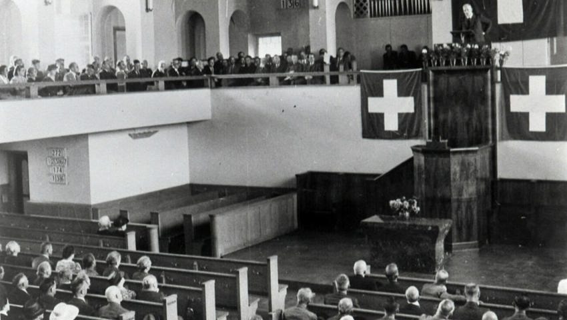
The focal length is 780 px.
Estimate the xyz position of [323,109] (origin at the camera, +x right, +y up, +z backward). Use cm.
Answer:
(97, 123, -1889)

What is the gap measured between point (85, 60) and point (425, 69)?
32.6 ft

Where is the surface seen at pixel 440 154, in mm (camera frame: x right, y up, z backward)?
(3033, 109, -15148)

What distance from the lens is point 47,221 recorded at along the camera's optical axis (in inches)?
605

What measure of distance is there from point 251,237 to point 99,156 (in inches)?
159

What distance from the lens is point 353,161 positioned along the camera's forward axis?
18641mm

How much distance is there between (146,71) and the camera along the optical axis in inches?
755

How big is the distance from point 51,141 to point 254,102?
5040 mm

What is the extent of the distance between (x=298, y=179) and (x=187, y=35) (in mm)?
6975

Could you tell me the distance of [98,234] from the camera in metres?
14.6

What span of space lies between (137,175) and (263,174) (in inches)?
124

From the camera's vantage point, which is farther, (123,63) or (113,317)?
(123,63)

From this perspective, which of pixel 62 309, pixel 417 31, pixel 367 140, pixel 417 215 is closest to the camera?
pixel 62 309

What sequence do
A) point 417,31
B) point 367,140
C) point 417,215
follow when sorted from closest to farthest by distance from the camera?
point 417,215 → point 367,140 → point 417,31

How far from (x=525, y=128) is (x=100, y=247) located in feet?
29.2

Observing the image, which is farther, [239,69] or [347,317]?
[239,69]

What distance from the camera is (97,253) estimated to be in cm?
1339

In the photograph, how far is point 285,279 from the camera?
14047 millimetres

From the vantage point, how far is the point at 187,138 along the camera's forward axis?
20922 mm

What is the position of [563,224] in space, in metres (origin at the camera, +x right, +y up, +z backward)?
(5.70, -1.31, -15.93)

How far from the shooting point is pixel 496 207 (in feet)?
54.0

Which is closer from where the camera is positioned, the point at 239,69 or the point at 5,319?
the point at 5,319

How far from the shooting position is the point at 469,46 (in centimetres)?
1559
